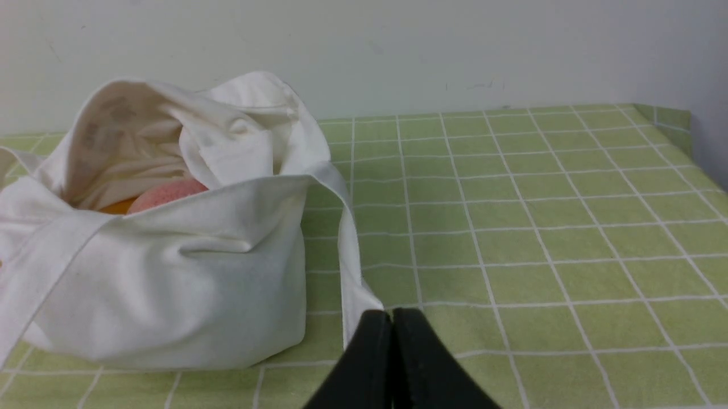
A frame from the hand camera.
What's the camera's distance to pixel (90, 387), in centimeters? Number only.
29.7
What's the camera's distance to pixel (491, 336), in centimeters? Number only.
32.3
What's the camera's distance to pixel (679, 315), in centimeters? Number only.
34.0
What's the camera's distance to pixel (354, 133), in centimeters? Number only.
55.0
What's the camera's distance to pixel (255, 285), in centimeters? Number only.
26.8
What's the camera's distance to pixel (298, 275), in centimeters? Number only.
31.1
